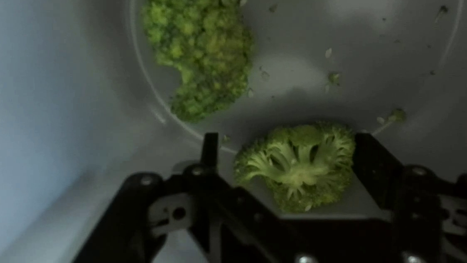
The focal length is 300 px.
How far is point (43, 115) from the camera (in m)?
0.113
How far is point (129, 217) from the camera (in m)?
0.093
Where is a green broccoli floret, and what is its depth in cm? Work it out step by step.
Location: (301, 167)
Endpoints: (235, 176), (352, 161)
Size in the image = sqrt((352 - 235)^2 + (176 - 161)^2) = 118 px
Real size: about 6.6 cm
Distance from the camera = focal length * real size / size in the image = 300 * 6.6 / 118 = 16.8 cm
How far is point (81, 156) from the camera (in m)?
0.130
